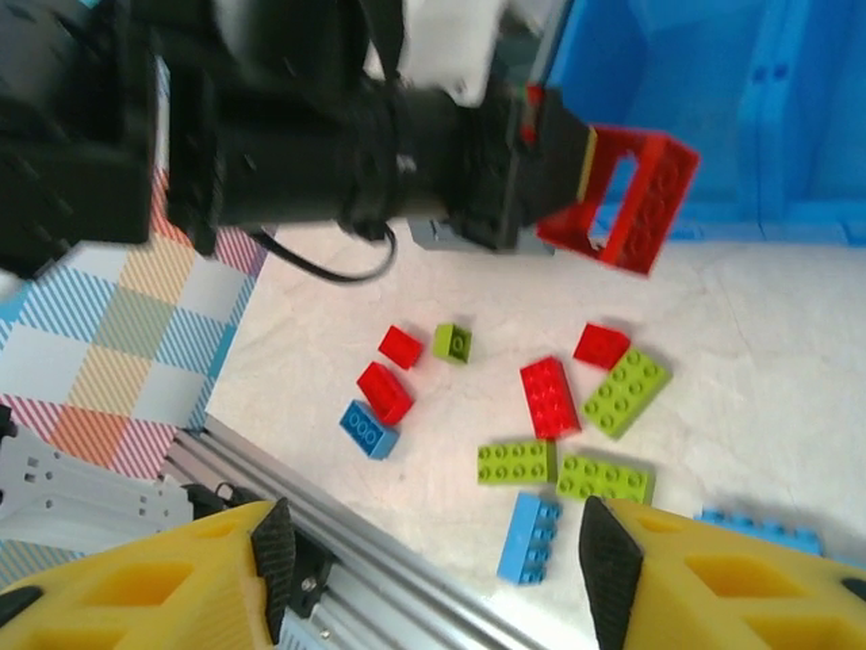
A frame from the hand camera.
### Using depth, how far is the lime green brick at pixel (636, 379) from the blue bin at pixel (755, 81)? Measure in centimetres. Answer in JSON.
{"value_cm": 20}

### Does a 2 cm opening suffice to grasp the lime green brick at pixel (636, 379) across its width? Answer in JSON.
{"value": false}

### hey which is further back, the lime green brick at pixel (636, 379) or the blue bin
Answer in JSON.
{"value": "lime green brick"}

